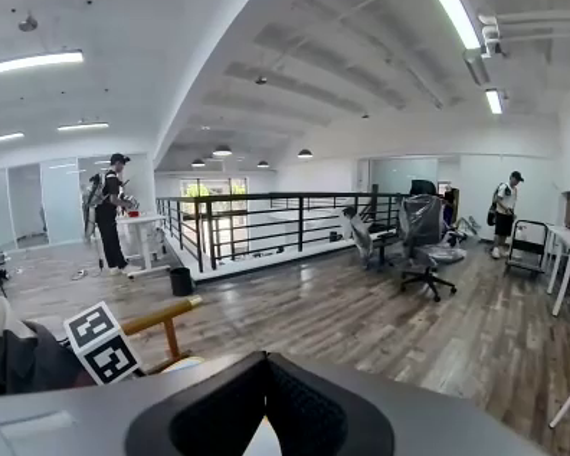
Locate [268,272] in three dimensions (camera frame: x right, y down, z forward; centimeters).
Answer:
(-20.9, 57.0, 272.8)

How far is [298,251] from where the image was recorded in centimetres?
333.3

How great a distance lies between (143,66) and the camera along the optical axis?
3.089m

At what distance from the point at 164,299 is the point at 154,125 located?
17.062 feet

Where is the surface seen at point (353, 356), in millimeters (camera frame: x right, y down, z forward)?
(464, 835, 1271)

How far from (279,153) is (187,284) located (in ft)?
14.314

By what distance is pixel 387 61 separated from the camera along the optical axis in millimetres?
3015

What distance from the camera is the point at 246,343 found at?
4.583ft

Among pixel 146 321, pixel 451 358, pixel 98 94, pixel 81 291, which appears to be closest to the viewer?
pixel 146 321

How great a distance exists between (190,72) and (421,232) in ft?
9.728

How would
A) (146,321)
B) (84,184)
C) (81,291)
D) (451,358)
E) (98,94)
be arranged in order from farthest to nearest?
(84,184) → (98,94) → (81,291) → (451,358) → (146,321)

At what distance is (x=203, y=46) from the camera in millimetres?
1532

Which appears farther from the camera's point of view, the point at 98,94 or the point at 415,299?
the point at 98,94

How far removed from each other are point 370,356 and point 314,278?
52.10 inches

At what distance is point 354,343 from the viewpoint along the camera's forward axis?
1.398 m

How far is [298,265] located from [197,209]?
1.542 meters

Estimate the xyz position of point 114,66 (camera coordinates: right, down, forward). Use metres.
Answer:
(-3.029, -3.046, 2.812)

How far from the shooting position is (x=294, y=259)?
10.310 feet

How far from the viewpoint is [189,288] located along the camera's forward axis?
2.085 metres

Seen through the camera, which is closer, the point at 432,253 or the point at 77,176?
the point at 432,253

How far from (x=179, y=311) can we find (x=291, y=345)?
1.184 metres

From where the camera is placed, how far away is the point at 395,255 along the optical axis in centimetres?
262.1

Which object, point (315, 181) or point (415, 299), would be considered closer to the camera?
point (415, 299)
